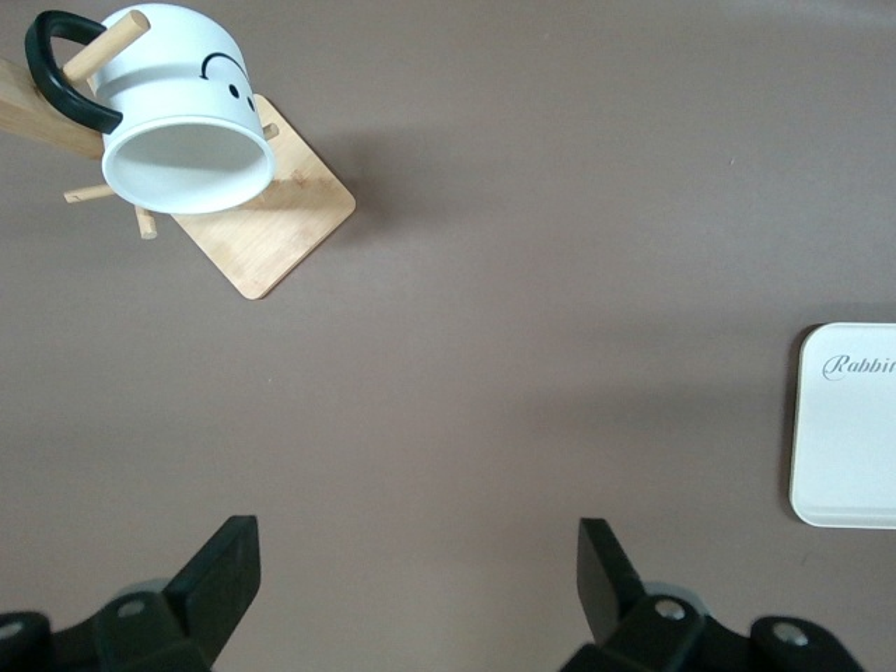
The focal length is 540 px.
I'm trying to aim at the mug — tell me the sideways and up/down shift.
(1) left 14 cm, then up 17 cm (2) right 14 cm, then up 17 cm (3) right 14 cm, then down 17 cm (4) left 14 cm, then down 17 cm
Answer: 1
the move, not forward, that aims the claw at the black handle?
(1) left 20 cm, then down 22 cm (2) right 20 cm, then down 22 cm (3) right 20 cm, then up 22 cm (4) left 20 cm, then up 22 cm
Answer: 4
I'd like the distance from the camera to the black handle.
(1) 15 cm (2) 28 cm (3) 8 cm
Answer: 2
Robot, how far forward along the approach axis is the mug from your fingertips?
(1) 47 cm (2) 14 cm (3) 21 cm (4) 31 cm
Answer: 2
